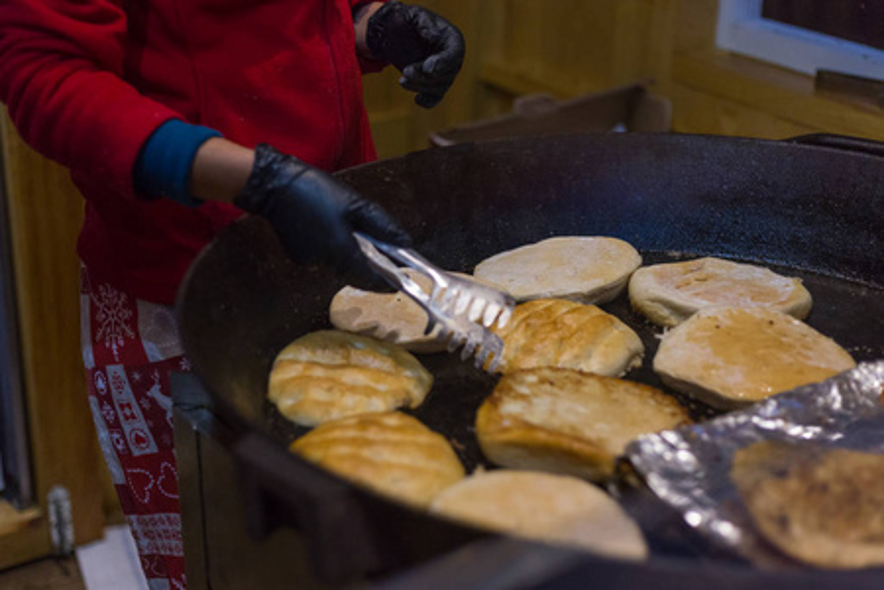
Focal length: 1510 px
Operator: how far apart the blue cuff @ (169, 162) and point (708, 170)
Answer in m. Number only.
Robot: 0.63
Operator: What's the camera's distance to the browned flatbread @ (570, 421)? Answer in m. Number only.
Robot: 1.23
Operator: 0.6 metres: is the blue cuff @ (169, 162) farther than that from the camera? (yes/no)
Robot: Yes
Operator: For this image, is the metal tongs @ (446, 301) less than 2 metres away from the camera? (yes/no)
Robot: Yes
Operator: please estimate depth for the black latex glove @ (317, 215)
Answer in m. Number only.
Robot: 1.23
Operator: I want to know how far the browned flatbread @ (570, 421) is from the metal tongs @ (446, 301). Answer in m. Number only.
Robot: 0.15
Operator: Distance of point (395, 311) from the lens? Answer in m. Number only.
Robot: 1.43
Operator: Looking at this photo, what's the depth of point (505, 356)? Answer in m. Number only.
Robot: 1.37
